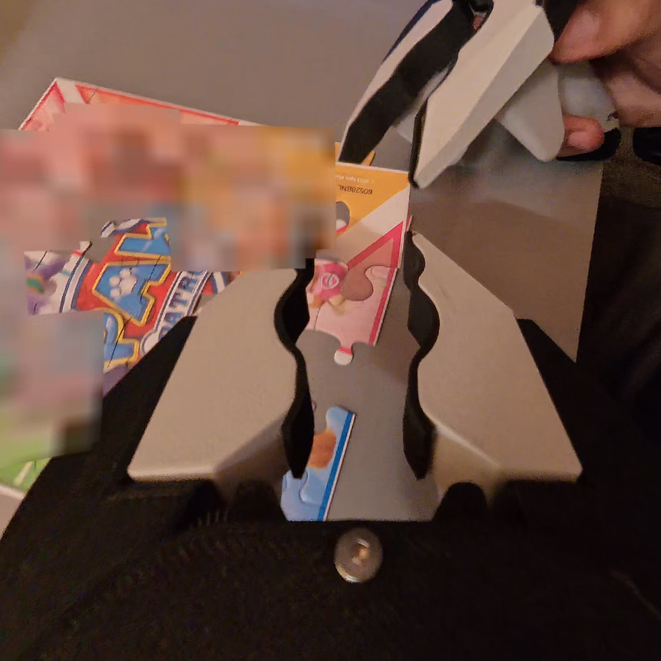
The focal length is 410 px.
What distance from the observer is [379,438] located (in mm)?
205

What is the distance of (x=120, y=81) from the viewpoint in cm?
27.2

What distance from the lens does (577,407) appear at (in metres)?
0.072

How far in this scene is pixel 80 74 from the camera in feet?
0.908

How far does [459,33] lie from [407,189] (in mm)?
84

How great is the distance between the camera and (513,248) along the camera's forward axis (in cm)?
21.7

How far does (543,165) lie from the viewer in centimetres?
22.5

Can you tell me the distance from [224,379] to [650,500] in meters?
0.072

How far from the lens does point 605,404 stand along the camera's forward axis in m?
0.073

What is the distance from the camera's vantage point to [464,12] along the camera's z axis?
0.158 meters

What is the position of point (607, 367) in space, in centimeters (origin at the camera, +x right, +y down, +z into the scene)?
(18.4, 2.2, 26.0)

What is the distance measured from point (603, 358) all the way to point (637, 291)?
0.174 feet

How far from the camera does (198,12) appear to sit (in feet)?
0.917

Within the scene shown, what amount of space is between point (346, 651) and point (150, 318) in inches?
8.38

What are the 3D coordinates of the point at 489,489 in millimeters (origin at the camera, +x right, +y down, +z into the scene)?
(26, 24, 66)

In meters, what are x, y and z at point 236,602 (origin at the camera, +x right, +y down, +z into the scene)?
(-0.010, 0.030, 0.052)
